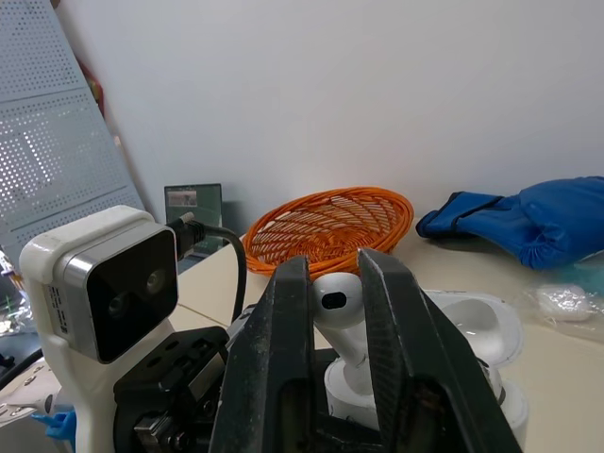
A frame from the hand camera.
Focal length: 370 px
The depth of the earbud at (337, 305) is 9.5 cm.
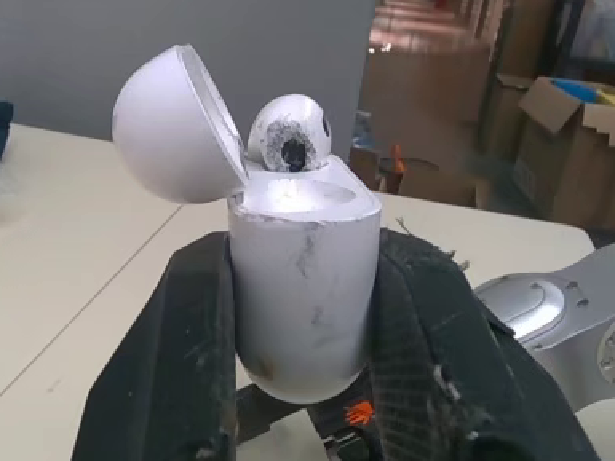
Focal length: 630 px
The depth of the glossy white earbud case at (294, 294) is 8.1 cm.
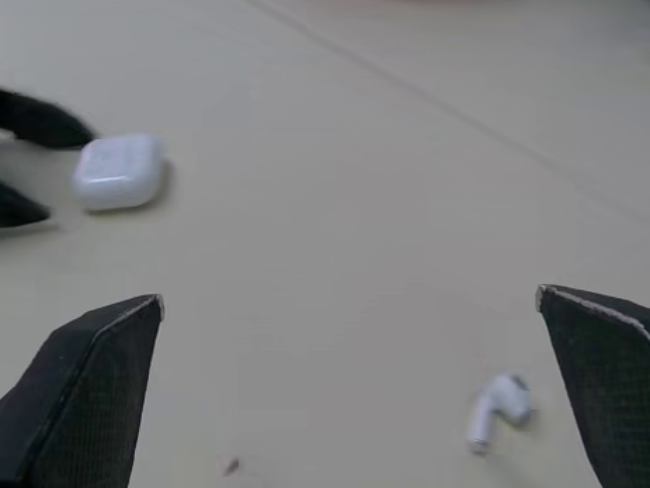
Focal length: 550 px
The depth of the earbud at (500, 407) is 18.3 cm.
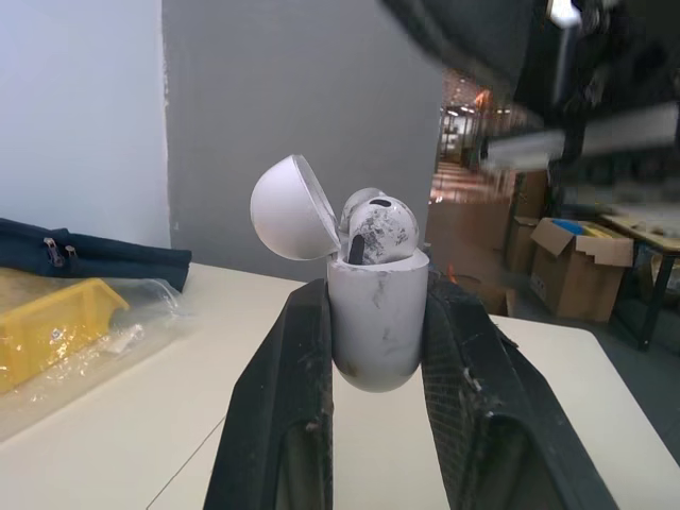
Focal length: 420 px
The depth of the dark blue pouch at (95, 266) is 51.7 cm.
